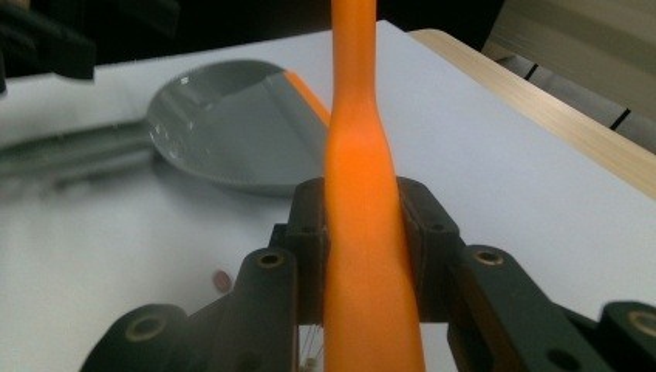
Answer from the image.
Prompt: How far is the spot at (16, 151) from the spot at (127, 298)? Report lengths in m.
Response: Straight line: 0.123 m.

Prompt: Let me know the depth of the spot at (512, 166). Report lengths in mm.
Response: 281 mm, roughly.

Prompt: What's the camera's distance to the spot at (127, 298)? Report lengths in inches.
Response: 7.5 in or so.

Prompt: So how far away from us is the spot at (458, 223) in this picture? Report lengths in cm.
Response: Roughly 23.7 cm.

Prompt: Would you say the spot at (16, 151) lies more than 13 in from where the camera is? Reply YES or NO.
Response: NO

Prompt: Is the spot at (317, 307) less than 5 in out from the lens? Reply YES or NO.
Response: YES

